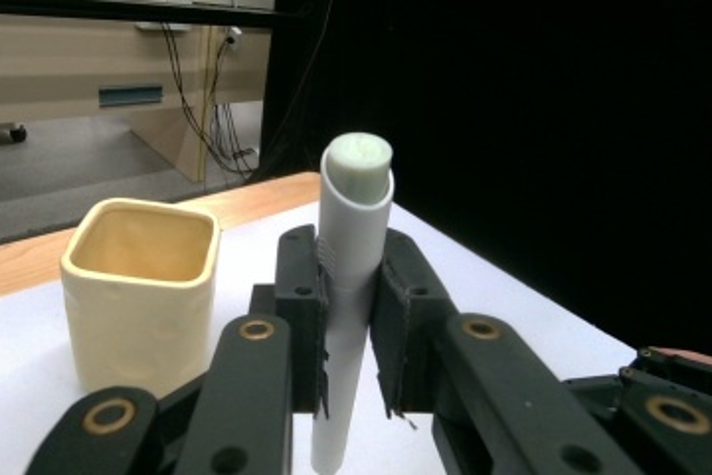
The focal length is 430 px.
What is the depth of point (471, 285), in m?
0.473
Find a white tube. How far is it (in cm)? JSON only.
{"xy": [356, 175], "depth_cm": 7.8}
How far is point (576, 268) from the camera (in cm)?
110.7
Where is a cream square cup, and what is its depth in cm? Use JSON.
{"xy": [141, 254], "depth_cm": 30.2}
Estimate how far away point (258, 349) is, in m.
0.065
